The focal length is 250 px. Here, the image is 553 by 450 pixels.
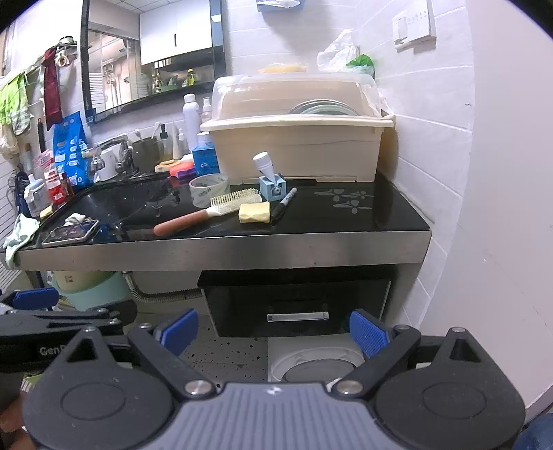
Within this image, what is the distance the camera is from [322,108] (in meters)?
0.592

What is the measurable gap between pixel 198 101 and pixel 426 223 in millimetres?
910

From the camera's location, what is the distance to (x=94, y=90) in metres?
0.839

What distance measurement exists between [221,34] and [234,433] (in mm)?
1092

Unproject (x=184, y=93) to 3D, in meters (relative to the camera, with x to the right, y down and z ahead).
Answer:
(-0.354, -0.645, 0.869)

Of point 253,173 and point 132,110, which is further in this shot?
point 132,110

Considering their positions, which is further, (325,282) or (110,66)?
(110,66)

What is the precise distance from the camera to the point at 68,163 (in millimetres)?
849

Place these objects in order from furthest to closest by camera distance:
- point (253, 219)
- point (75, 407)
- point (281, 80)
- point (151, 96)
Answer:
point (151, 96) > point (281, 80) > point (253, 219) > point (75, 407)

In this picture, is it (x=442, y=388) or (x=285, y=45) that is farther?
(x=285, y=45)

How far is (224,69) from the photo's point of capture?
31.13 inches

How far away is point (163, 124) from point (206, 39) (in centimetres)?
39.4

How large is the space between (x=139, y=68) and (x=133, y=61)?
5.3cm

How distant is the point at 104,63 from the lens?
770mm

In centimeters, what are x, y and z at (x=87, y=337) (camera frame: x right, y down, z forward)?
(-6.5, 3.1, 7.1)

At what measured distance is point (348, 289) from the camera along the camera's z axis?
22.08 inches

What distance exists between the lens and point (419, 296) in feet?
1.463

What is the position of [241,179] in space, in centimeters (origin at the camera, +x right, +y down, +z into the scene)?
(-7.7, -18.7, 65.3)

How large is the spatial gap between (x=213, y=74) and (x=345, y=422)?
109.3 centimetres

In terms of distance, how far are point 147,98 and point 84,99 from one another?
37.6cm

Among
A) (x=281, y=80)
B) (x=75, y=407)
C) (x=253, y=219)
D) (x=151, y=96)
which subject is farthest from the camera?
(x=151, y=96)

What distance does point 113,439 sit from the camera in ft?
0.109

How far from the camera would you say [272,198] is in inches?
21.84
